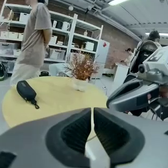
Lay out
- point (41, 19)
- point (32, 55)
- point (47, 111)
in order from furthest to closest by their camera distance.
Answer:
point (32, 55), point (41, 19), point (47, 111)

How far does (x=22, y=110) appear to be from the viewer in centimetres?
29.3

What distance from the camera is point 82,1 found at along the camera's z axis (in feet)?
5.418

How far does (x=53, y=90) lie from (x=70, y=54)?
188.9cm

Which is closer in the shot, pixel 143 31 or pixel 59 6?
pixel 59 6

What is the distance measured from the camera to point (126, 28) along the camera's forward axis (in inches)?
112.54

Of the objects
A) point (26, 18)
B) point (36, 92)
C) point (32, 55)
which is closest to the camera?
point (36, 92)

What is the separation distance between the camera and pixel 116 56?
3826 mm

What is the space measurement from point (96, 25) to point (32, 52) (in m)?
3.052

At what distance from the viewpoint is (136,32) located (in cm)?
338.6

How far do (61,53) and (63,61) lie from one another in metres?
0.241

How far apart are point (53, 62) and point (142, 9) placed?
11.885ft

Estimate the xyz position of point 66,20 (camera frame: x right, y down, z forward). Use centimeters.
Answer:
(-57.5, -185.8, 192.2)

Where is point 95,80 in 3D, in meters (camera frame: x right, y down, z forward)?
(0.439, -0.135, 3.007)

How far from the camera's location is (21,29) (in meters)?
1.748

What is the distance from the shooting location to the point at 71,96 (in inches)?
18.37

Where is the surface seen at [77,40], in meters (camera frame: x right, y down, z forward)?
(-0.270, -1.510, 2.567)

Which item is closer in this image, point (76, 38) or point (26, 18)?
point (26, 18)

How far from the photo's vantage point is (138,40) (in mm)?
3895

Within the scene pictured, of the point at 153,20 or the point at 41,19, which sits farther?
the point at 153,20

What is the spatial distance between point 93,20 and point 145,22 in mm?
2291

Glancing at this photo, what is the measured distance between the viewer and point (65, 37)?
2.378m

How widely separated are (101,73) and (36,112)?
3002 millimetres
